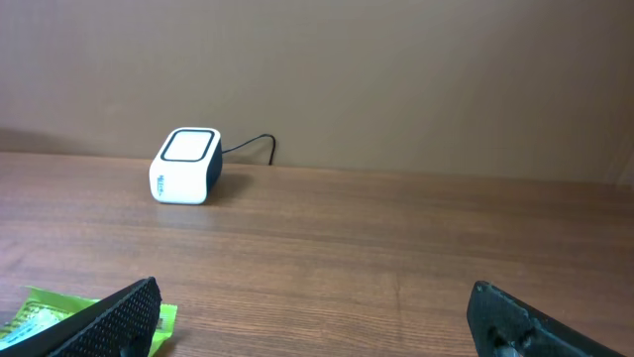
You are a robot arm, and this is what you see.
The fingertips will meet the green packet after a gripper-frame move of 234 mm to the left, 150 mm down and 135 mm forward.
